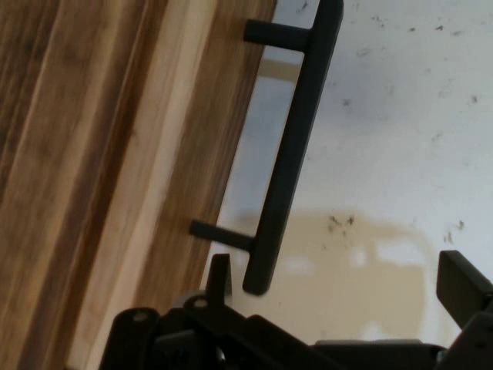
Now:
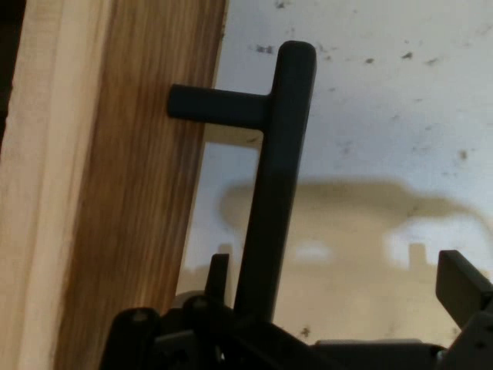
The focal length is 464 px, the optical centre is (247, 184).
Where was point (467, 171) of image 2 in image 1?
[477, 110]
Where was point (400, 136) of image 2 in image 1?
[431, 84]
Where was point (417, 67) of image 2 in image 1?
[447, 36]
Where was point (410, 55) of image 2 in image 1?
[443, 27]
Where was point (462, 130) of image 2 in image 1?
[476, 82]
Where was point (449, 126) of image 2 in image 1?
[467, 79]
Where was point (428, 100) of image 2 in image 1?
[453, 59]
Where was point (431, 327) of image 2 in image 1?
[441, 217]
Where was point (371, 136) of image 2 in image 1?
[410, 82]
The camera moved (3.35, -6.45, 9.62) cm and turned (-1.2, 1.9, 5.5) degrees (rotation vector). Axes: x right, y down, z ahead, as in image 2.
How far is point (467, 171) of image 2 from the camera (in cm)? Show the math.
Match in image 1: (477, 110)
Lens distortion: small
Corrected for the turn = (477, 110) rotated by (1.2, -1.9, -5.5) degrees = (451, 80)
Shift in y = 80 − 171 = -91 px
Pixels from centre = 80 − 184 = -104 px
Depth = (focal length × move down − pixels from centre × move ahead) ÷ shift = (464 × (-6.45) − (-104) × 9.62) ÷ (-91) = (-2992.8 − (-1000.48)) ÷ (-91) = -1992.32 ÷ (-91) = 21.9 cm
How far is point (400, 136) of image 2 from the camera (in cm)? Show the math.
Match in image 1: (431, 84)
Lens distortion: small
Corrected for the turn = (431, 84) rotated by (1.2, -1.9, -5.5) degrees = (404, 59)
Shift in y = 59 − 136 = -77 px
Pixels from centre = 59 − 184 = -125 px
Depth = (focal length × move down − pixels from centre × move ahead) ÷ shift = (464 × (-6.45) − (-125) × 9.62) ÷ (-77) = (-2992.8 − (-1202.5)) ÷ (-77) = -1790.3 ÷ (-77) = 23.3 cm
